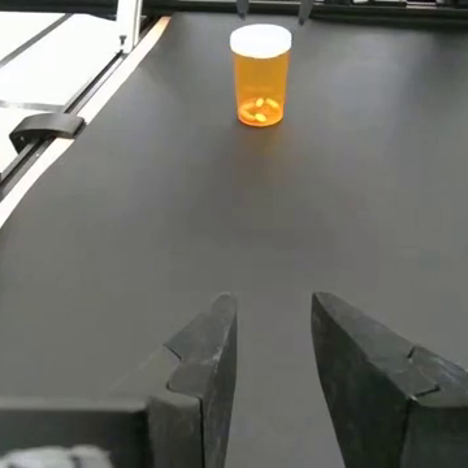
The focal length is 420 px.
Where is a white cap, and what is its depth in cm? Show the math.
Location: (261, 40)
Opposite edges: (230, 40), (290, 40)
Size in the image = 290 - 230 = 60 px
Actual size ≈ 4.5 cm
Distance = focal length · actual size / size in the image = 420 · 4.5 / 60 = 31.5 cm
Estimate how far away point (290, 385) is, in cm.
19.8
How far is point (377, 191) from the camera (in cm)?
28.7
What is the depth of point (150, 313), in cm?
22.8
